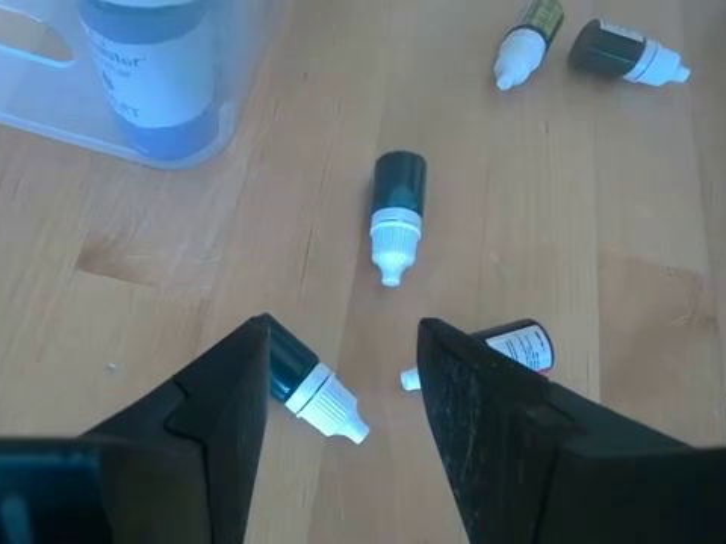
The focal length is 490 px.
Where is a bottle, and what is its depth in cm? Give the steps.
Pixel: (614, 53)
Opposite edges: (577, 41), (687, 77)
Size in the image = sqrt((687 - 577)^2 + (77 - 41)^2) = 116 px
Real size ≈ 5.1 cm
Depth = focal length * real size / size in the image = 490 * 5.1 / 116 = 21.5 cm
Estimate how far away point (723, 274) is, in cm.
19.3
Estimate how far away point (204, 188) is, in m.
0.181
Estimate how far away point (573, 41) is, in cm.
22.9
